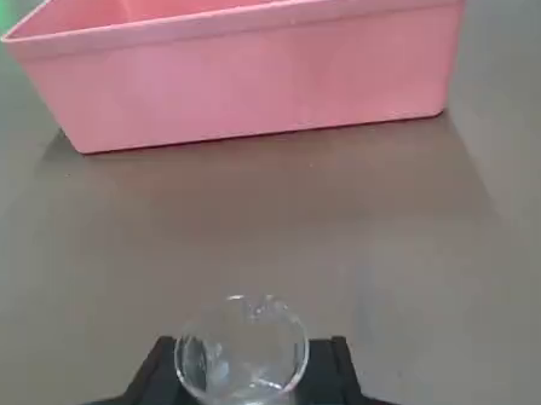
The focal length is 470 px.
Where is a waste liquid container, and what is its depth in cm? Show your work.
Location: (255, 64)
Edges: (14, 56), (464, 8)
Size in pixels = √((464 − 14)² + (56 − 8)²) = 453 px
Actual size ≈ 30.4 cm
Distance = focal length × actual size / size in pixels = 470 × 30.4 / 453 = 31.5 cm
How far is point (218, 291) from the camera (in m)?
0.26
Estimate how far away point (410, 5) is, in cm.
29.5
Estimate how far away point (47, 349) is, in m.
0.25
